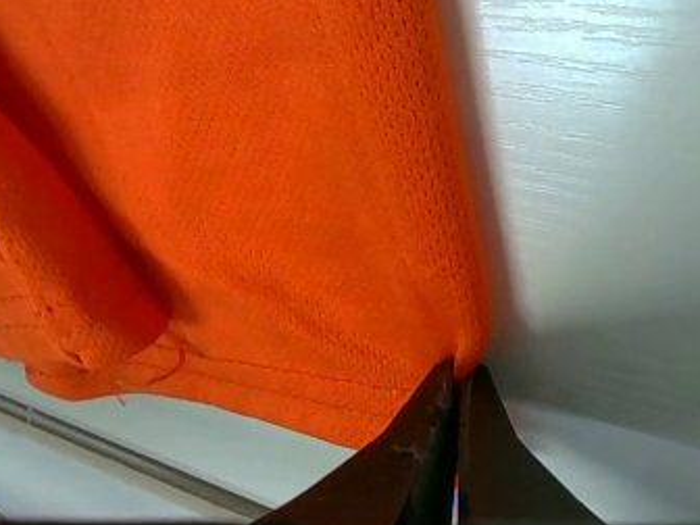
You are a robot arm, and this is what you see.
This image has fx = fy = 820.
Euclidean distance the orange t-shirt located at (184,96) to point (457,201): 5 centimeters.
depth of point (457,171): 12 centimeters.
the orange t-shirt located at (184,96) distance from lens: 14 centimeters.
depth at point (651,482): 14 centimeters.
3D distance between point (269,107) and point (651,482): 9 centimeters.
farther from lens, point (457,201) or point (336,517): Point (457,201).
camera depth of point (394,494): 9 centimeters.
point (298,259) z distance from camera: 15 centimeters.
